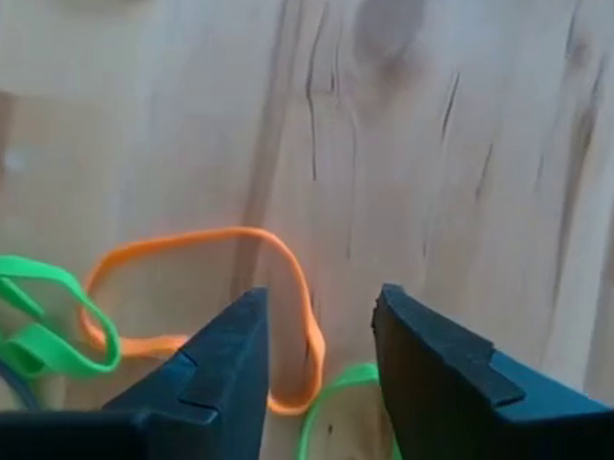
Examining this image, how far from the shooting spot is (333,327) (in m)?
0.129

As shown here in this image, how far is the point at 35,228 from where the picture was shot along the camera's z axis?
13.0 centimetres

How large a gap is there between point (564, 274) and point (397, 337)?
0.064 meters

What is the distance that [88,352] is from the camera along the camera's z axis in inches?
5.00

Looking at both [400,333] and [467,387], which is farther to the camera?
[400,333]

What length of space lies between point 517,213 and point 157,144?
0.096 metres

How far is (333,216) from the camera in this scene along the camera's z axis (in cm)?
13.0

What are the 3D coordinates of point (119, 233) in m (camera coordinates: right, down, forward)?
(-0.050, 0.001, 0.130)

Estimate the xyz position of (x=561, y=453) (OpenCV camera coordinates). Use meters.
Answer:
(0.024, 0.021, 0.048)

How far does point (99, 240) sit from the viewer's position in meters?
0.130

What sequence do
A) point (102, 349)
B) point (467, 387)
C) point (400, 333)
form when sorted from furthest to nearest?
1. point (102, 349)
2. point (400, 333)
3. point (467, 387)

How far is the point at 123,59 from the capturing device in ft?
0.433

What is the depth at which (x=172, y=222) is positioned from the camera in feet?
0.426

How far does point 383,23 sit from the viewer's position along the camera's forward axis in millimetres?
132

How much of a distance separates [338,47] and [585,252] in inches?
3.28

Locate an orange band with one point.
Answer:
(204,278)

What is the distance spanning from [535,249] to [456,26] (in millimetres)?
62

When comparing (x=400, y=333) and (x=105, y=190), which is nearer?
(x=400, y=333)
